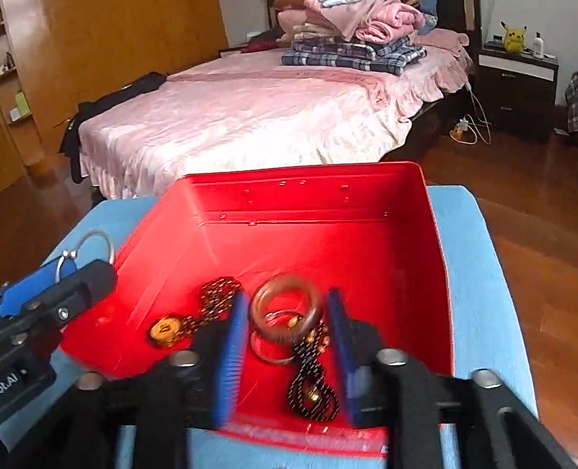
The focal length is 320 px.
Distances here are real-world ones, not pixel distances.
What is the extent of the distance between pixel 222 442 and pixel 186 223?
0.230 m

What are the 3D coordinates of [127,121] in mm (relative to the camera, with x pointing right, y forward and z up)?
(-629, 1089, 433)

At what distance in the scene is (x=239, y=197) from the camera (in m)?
0.338

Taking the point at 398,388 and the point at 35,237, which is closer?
the point at 398,388

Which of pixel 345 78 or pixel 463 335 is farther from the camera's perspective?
pixel 345 78

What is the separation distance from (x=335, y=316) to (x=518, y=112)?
1.898 meters

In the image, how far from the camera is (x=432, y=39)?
150.3 centimetres

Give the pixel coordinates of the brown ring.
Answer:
(286, 308)

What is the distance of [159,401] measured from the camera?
59 mm

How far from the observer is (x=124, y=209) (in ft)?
1.479

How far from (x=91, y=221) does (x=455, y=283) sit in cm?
49.7

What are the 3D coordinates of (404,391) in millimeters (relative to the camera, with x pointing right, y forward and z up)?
(25, 62, -35)

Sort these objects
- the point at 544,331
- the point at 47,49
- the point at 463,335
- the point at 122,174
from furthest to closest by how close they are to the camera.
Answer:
the point at 47,49, the point at 122,174, the point at 544,331, the point at 463,335

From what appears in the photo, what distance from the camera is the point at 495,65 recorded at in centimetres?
130.1

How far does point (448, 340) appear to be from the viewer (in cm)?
14.1

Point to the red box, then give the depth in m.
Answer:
(441, 277), 0.171 m

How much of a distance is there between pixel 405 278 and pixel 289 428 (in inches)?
6.56

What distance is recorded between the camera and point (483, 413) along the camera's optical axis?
5.2cm

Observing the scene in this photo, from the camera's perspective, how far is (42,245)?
4.963 feet
